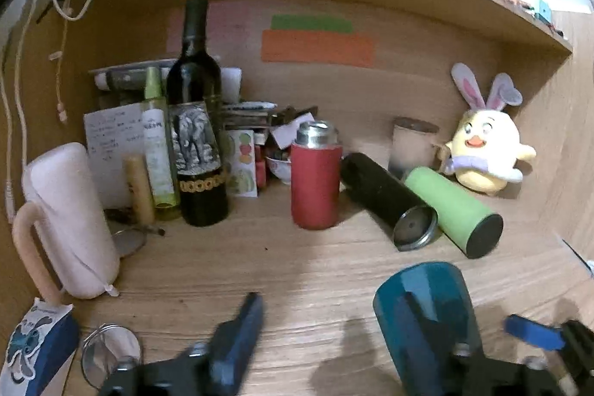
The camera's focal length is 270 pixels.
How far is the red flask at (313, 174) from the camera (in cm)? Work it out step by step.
Physical size ≈ 5.7 cm
Edges: (291, 173), (339, 177)
Size in the image = √((339 - 291)² + (177 - 173)²) = 48 px
Distance from the camera = focal length × physical size / size in the image = 270 × 5.7 / 48 = 32.1 cm
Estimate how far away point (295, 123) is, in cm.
39.6
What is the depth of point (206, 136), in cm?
26.8
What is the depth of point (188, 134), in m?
0.253
